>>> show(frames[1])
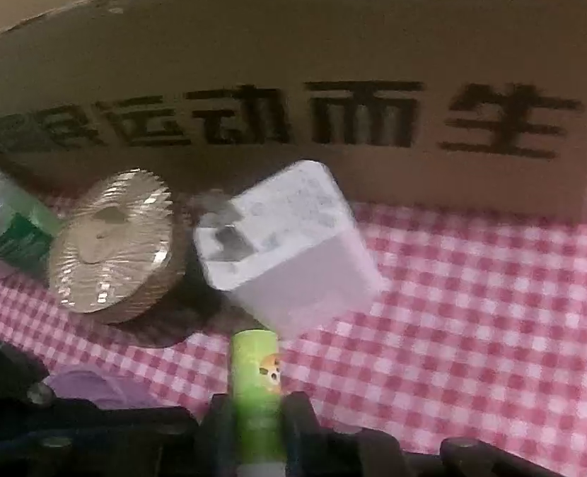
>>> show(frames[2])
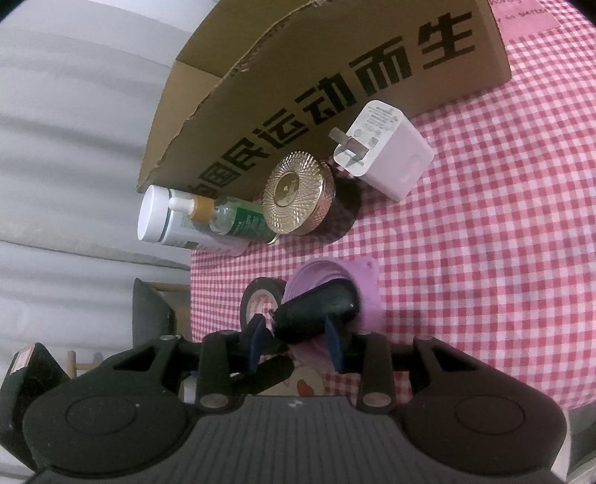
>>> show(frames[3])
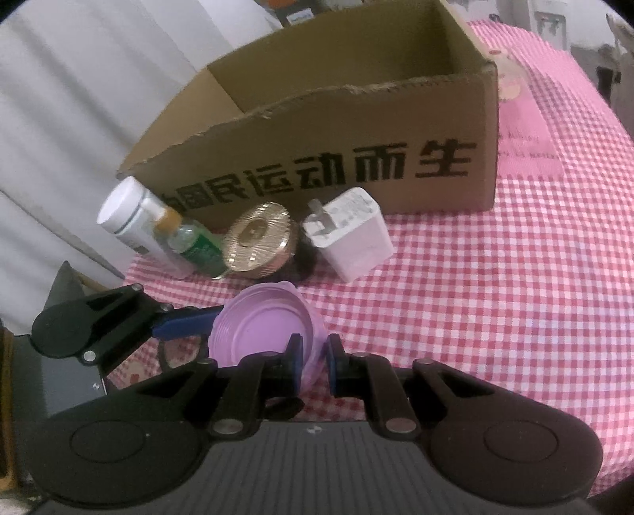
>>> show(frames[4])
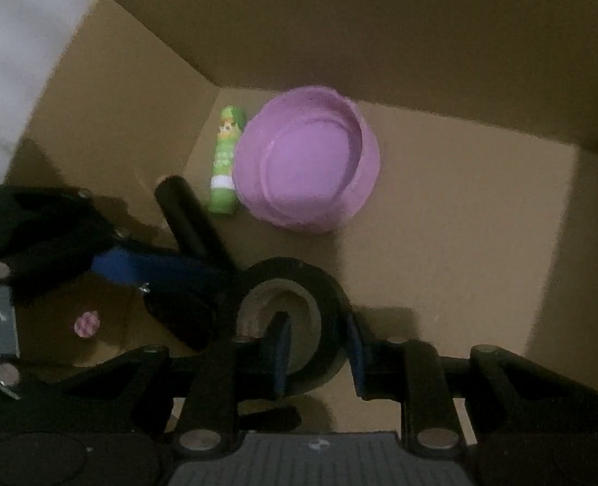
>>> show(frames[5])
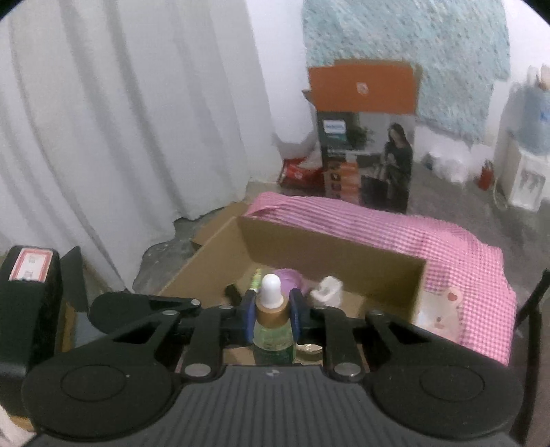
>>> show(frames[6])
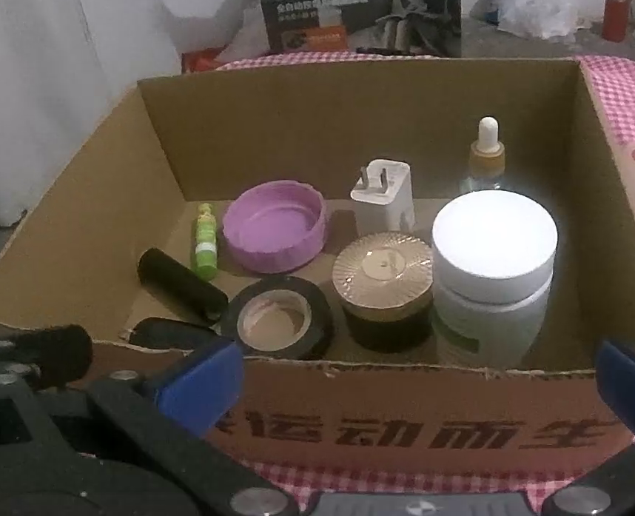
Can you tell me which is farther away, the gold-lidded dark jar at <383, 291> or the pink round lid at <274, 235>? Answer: The pink round lid
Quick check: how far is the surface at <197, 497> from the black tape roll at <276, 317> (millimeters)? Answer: 269 mm
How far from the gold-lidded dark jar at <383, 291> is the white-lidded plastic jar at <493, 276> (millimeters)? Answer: 92 mm
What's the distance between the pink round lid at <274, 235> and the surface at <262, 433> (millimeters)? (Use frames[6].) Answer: 170 mm
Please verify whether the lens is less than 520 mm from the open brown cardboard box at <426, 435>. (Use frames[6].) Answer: Yes
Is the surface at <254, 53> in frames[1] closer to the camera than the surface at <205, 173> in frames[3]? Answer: Yes
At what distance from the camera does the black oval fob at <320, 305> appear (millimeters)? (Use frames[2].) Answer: 137 mm
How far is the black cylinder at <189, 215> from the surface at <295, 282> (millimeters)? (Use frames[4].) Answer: 95 mm
